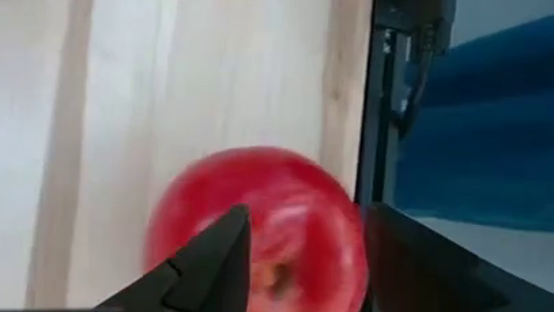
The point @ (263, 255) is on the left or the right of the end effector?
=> Left
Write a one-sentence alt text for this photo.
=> A blurry view past two dark gripper fingers shows a round red object on a pale wooden surface, with a black rail and something blue to the right.
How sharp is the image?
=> Blurry and low in detail
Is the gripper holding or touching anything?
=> The fingers are on or around the round red object, but it isn't clear whether they are gripping it.
